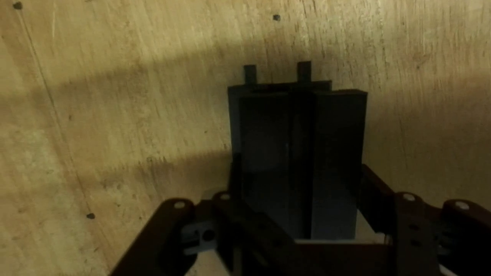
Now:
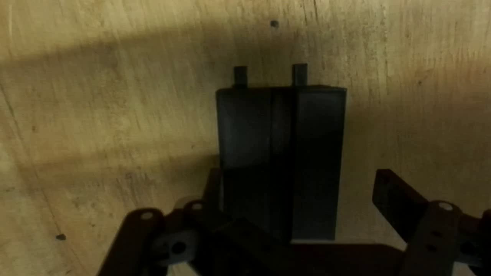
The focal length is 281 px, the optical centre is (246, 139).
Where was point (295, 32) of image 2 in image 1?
[296, 24]
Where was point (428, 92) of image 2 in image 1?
[427, 76]
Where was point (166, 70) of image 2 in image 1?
[181, 63]
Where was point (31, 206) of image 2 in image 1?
[66, 186]
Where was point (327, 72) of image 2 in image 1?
[327, 60]
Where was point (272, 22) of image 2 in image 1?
[274, 16]
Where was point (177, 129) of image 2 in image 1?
[192, 116]
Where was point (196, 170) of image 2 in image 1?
[208, 154]
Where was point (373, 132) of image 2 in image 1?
[374, 115]
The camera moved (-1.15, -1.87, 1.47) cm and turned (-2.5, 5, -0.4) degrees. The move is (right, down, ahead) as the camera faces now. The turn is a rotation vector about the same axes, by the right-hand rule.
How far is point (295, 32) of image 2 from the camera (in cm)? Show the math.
Match in image 1: (296, 24)
Lens distortion: small
Corrected for the turn = (296, 24) rotated by (2.5, -5, 0.4) degrees = (273, 11)
Shift in x = 273 - 295 = -22 px
Pixels from centre = 273 - 246 = 27 px
Depth = (focal length · move right - pixels from centre · move ahead) / shift = (281 · (-1.15) - 27 · 1.47) / (-22) = (-323.15 - 39.69) / (-22) = -362.84 / (-22) = 16.5 cm
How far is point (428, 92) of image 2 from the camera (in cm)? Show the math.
Match in image 1: (427, 76)
Lens distortion: small
Corrected for the turn = (427, 76) rotated by (2.5, -5, 0.4) degrees = (396, 68)
Shift in x = 396 - 428 = -32 px
Pixels from centre = 396 - 246 = 150 px
Depth = (focal length · move right - pixels from centre · move ahead) / shift = (281 · (-1.15) - 150 · 1.47) / (-32) = (-323.15 - 220.5) / (-32) = -543.65 / (-32) = 17.0 cm
